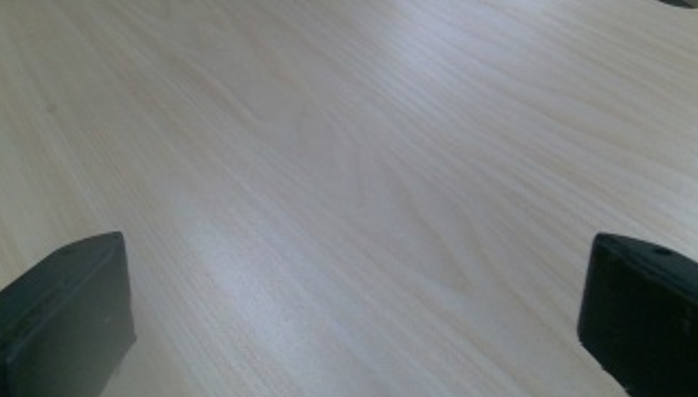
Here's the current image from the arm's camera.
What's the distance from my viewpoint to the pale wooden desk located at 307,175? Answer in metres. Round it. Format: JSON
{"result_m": 0.22}
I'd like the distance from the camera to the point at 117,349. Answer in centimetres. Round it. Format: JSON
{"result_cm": 8}
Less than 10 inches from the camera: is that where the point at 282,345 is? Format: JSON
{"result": true}
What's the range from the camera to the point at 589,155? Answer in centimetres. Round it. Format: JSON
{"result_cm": 24}
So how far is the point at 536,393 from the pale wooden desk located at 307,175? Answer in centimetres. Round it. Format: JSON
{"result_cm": 13}
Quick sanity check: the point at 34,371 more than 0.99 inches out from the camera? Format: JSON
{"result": true}
